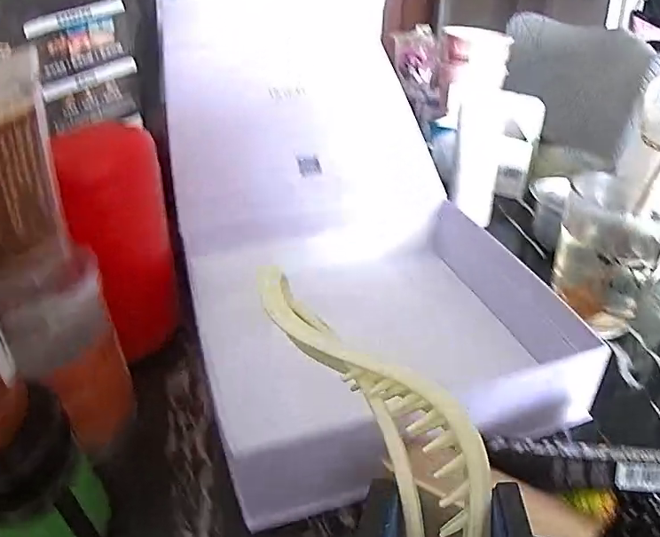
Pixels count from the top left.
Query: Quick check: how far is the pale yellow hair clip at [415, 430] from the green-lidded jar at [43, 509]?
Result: 19.2 centimeters.
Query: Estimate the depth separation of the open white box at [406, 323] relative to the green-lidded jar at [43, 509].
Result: 18.8 centimeters.
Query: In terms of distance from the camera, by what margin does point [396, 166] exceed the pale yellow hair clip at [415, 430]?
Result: 34.5 centimeters.
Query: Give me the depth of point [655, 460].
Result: 22.4 centimeters.
